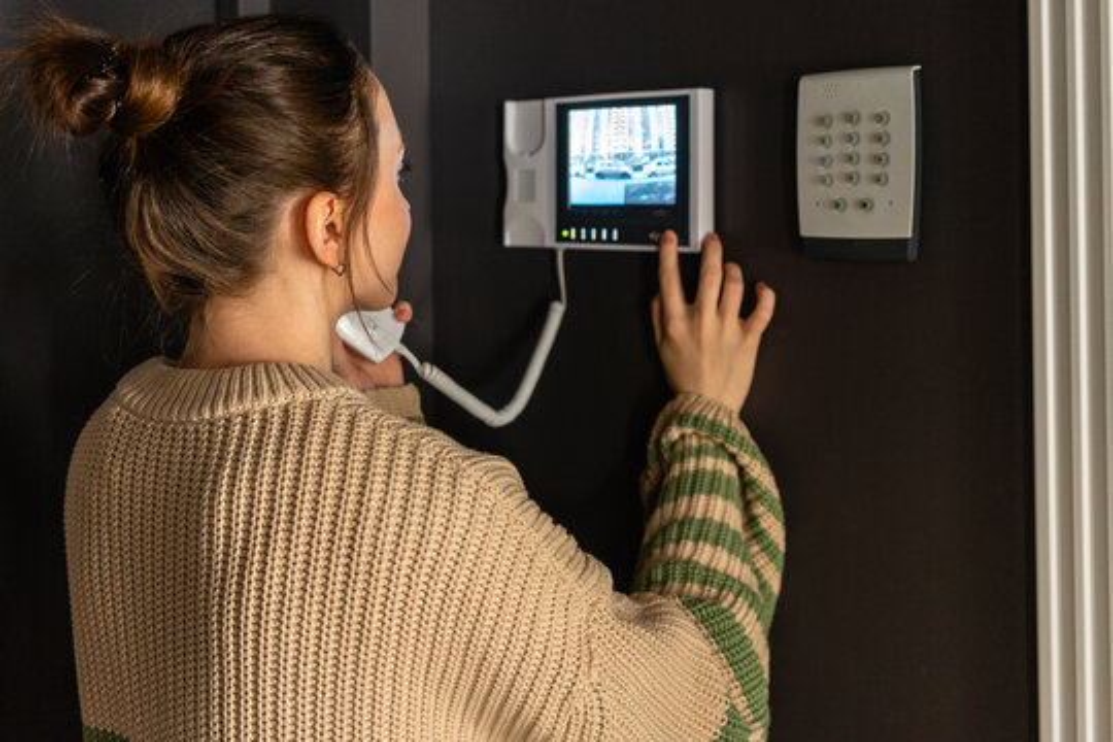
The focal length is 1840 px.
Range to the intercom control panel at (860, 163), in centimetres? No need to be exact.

177 cm from the camera.

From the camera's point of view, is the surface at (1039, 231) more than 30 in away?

Yes

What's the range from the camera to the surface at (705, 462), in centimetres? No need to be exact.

182 cm, roughly.

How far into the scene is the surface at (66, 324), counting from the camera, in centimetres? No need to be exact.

197 cm or so.

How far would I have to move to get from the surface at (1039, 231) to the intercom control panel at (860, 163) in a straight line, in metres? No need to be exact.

Close to 0.19 m.

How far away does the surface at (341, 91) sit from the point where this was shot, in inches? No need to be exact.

Roughly 65 in.

